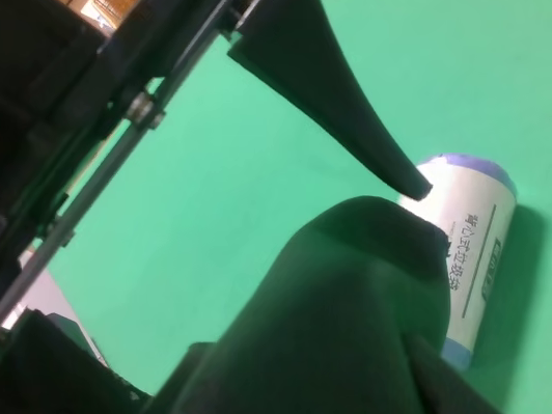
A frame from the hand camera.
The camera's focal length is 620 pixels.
Question: Which is the closer of the two, the point at (406,42) or the point at (341,89)?
Answer: The point at (341,89)

Question: Report the point-to-point distance between the point at (230,286) and the point at (341,89). Report lengths in metres.
Answer: Approx. 0.347m

Question: is the point at (230,286) closer than 1m to the camera
Answer: Yes

Question: What is the distance between the camera and the point at (348,195)? Report lengths in metres.
Answer: Approx. 0.475m

Question: What distance is the point at (386,90) from the camera at? Report lengths in metres.
Answer: Approx. 0.511m

Question: Give the depth of the point at (505,282) relative to the camera. Report lengths in metres.
Answer: Approx. 0.363m

Question: the point at (476,325) further than 0.5m from cam
Answer: No

